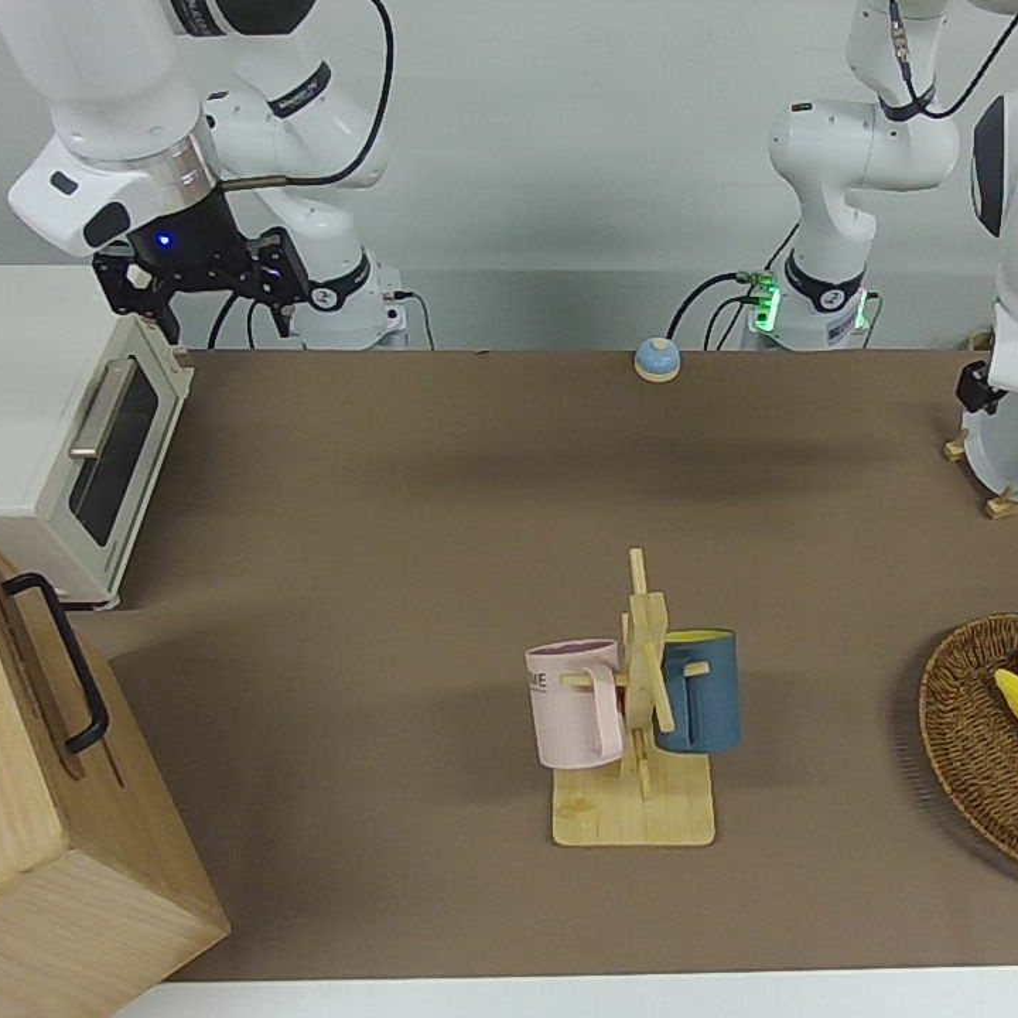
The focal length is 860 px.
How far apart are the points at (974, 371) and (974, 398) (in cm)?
3.1
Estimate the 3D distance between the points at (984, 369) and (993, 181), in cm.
20.9
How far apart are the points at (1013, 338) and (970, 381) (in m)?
0.113
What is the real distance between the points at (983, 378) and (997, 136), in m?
0.233
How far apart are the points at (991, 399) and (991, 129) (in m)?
0.282
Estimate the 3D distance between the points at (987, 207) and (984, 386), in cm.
19.6
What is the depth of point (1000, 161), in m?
0.662
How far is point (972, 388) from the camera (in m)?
0.844
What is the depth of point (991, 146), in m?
0.669
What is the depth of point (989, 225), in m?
0.698
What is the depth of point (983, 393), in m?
0.835
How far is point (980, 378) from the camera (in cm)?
82.2
